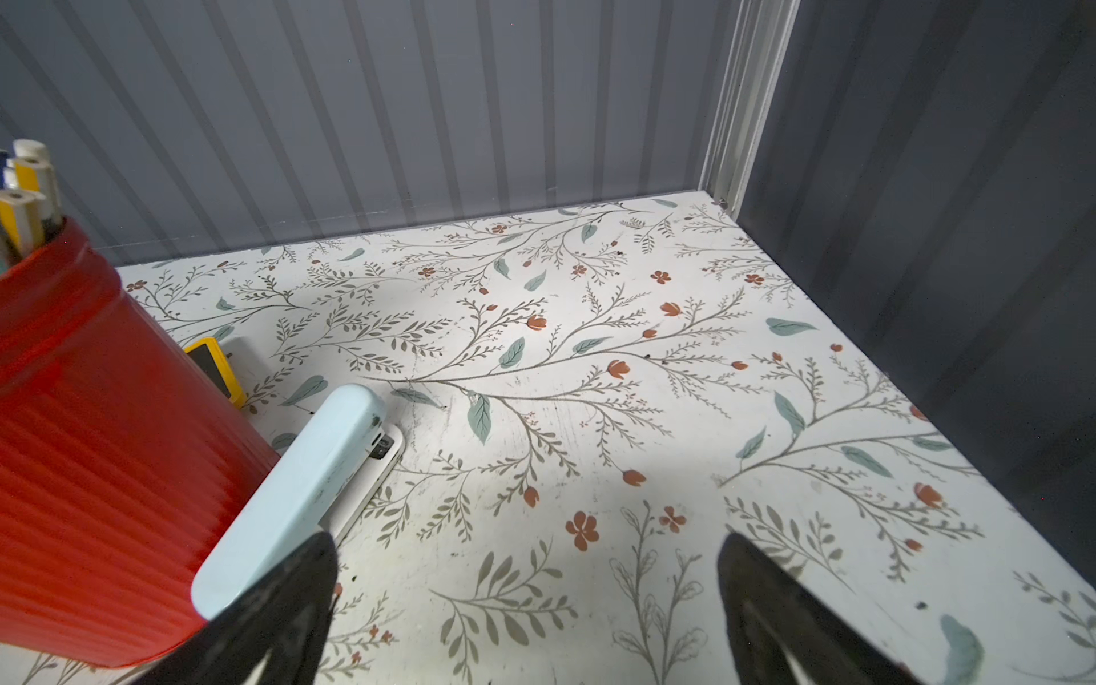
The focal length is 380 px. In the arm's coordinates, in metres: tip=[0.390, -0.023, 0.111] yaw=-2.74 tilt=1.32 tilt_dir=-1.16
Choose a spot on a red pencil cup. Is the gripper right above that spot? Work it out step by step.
Red pencil cup: at (135, 462)
Spot straight below the gripper: (539, 656)
Offset right in the picture ~ -0.143 m
Offset up in the picture ~ 0.041 m
Picture right, in the arm's axes = (cos(yaw), sin(yaw)) = (cos(-2.74), sin(-2.74)) = (-0.920, -0.391)
Picture up, in the arm's axes = (-sin(yaw), cos(yaw)) = (0.391, -0.920)
Move = offset right * picture right + offset up * picture up = -0.143 * (-0.920, -0.391) + 0.041 * (0.391, -0.920) = (0.148, 0.018) m
New position = tip + move = (0.390, -0.023) + (0.148, 0.018) = (0.538, -0.005) m
Distance to move = sqrt(0.148**2 + 0.018**2) = 0.149 m
Lined up (within 0.02 m)? 0.149 >= 0.02, so no
